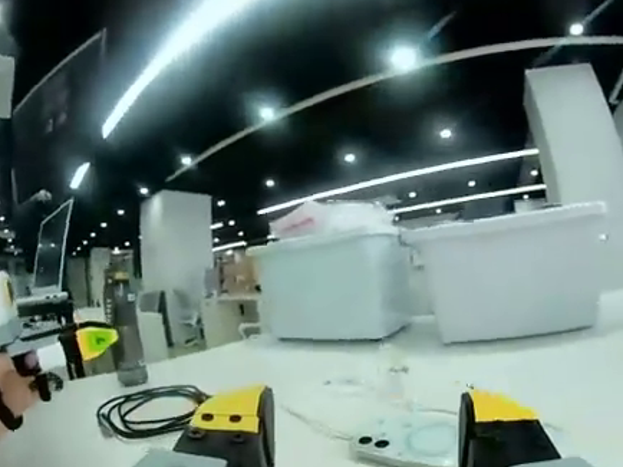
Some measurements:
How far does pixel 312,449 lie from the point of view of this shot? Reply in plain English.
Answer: It's roughly 0.8 feet from the lens.
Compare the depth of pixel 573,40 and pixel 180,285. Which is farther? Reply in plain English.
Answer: Pixel 180,285 is deeper.
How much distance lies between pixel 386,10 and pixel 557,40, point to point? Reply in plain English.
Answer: It comes to 5.1 feet.
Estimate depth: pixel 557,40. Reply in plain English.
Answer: About 5.2 feet.
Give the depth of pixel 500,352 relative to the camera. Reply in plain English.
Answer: 1.4 feet, roughly.
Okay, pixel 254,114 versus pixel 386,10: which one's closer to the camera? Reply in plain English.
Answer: Pixel 386,10.
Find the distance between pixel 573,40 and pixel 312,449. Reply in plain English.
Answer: It comes to 10.5 feet.
